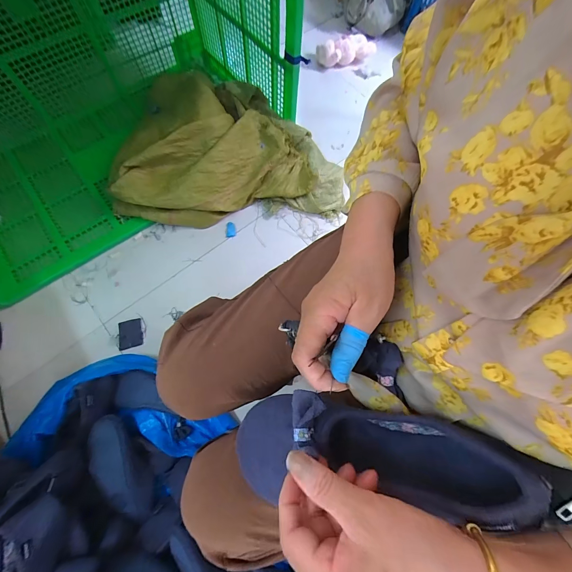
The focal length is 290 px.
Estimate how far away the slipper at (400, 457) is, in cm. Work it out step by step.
Edges: (236, 443), (549, 483)
Physical size parallel to the image plane ≈ 28.3 cm
Size in pixels = √((549 − 236)² + (483 − 443)²) = 316 px
Depth = focal length × physical size / size in pixels = 290 × 28.3 / 316 = 26.0 cm
